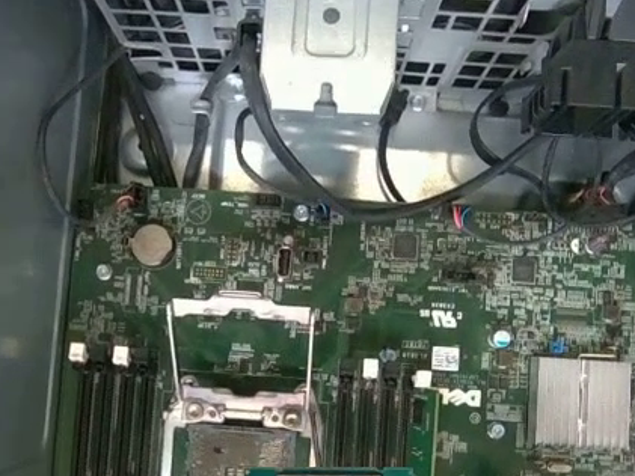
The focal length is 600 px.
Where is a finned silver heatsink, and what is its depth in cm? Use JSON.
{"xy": [578, 393], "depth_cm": 27.5}
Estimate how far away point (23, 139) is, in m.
0.24
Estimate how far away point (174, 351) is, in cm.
28.8
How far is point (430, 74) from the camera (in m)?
0.29
